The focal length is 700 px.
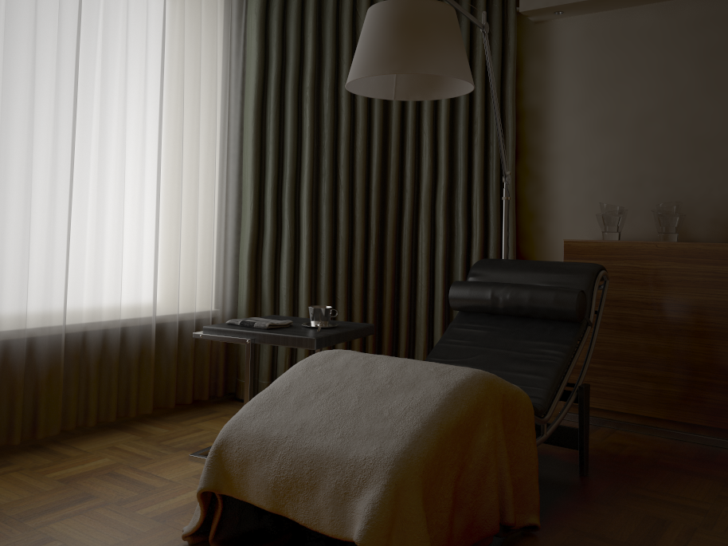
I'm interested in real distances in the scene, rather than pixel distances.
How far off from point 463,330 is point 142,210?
1547 mm

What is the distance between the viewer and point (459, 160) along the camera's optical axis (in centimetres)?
388

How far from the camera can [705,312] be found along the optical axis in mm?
3202

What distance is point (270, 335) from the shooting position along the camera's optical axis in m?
2.66

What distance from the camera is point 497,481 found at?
2.02 metres

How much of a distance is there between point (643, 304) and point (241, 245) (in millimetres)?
2024

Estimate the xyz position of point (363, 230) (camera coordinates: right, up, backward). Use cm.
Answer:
(0, 23, -380)

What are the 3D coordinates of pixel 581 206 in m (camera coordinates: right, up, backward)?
(1.21, 0.38, -3.94)

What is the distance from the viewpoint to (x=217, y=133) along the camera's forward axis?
361 cm

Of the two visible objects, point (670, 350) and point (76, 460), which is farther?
point (670, 350)

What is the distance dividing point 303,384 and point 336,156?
6.31 feet

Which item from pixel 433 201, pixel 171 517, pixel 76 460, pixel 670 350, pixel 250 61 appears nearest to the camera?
pixel 171 517

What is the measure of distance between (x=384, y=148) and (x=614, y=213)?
1.25 meters

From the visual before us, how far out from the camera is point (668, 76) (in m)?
3.64

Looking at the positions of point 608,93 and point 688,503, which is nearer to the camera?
point 688,503

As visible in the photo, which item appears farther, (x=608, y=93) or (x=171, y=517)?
(x=608, y=93)

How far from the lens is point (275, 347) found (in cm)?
380

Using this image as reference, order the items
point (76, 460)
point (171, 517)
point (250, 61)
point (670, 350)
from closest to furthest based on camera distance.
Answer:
point (171, 517) → point (76, 460) → point (670, 350) → point (250, 61)

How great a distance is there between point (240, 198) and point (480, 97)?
1.44 metres

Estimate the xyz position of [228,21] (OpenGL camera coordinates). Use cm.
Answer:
(-72, 133, -361)

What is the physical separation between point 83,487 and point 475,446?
140 centimetres

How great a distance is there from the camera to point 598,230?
153 inches

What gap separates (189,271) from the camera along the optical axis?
350cm
